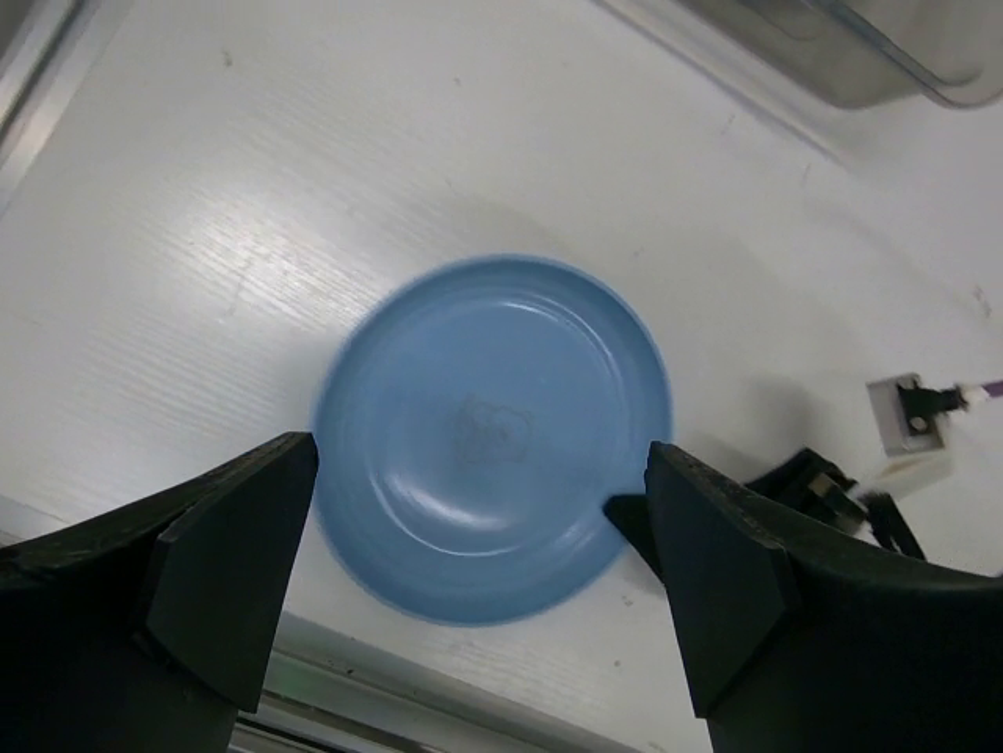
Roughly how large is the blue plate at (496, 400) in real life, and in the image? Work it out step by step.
Real span ≈ 20.0 cm
Opposite edges: (410, 612), (560, 265)
Span in pixels = sqrt((560 - 410)^2 + (612 - 265)^2) = 378 px
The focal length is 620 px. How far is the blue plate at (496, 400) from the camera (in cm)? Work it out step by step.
Distance from the camera = focal length * real span / span in pixels = 620 * 20.0 / 378 = 32.8 cm
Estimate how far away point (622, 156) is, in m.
0.361
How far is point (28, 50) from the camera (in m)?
0.285
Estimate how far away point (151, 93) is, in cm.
29.5
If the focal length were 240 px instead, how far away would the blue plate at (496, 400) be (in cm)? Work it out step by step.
Distance from the camera = focal length * real span / span in pixels = 240 * 20.0 / 378 = 12.7 cm
